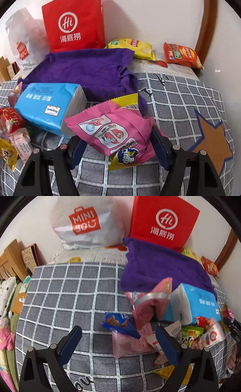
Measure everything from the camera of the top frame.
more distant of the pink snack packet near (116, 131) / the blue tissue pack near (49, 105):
blue tissue pack
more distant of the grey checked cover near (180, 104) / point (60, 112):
grey checked cover near (180, 104)
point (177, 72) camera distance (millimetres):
309
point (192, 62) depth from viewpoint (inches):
13.1
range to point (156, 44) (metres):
0.404
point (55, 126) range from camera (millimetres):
112
